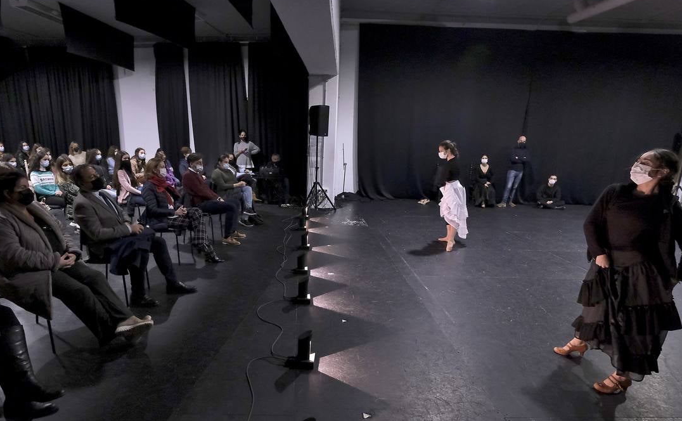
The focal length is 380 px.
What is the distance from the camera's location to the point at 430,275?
3.76 meters

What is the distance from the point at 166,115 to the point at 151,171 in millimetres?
4837

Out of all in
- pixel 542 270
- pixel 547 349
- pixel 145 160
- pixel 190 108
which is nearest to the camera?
pixel 547 349

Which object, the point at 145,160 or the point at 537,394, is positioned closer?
the point at 537,394

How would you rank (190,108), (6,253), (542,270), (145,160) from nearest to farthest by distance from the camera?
(6,253)
(542,270)
(145,160)
(190,108)

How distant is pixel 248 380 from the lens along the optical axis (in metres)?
2.01

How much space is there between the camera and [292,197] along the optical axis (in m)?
7.61

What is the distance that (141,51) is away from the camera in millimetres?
7662

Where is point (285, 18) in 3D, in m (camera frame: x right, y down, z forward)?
(-0.49, -1.63, 3.19)

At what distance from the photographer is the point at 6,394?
1.55 metres

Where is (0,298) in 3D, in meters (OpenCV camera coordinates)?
(-2.70, 0.70, 2.72)

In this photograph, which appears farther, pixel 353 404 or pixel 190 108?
pixel 190 108

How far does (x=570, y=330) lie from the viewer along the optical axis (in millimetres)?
2811

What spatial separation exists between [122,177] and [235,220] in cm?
167

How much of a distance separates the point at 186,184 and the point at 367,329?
8.99 feet

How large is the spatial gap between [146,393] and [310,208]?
488 cm

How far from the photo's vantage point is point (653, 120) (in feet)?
27.1

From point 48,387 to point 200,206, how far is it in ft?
8.78

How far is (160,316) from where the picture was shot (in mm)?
2637

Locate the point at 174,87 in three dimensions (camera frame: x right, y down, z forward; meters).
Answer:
(-3.54, -2.59, 7.67)

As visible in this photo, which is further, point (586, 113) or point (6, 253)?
point (586, 113)

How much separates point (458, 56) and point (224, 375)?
7.34 metres

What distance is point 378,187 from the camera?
26.0 feet
